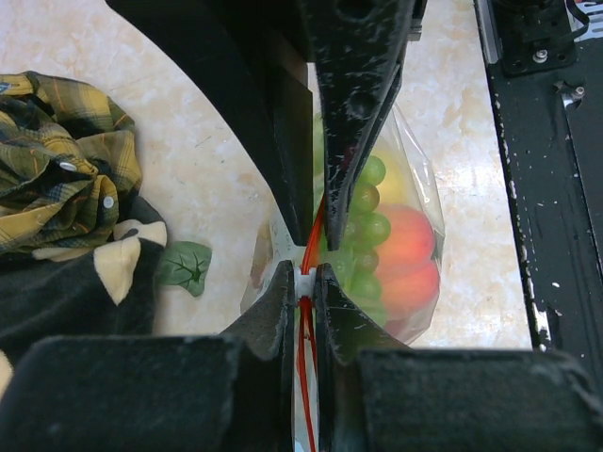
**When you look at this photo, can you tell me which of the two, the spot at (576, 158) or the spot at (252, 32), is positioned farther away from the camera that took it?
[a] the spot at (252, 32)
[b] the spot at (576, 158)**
b

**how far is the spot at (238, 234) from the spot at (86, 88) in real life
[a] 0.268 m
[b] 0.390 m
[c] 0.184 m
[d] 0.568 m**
a

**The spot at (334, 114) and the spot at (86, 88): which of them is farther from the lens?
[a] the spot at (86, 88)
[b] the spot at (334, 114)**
a

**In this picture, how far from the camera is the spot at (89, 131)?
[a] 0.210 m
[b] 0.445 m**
b

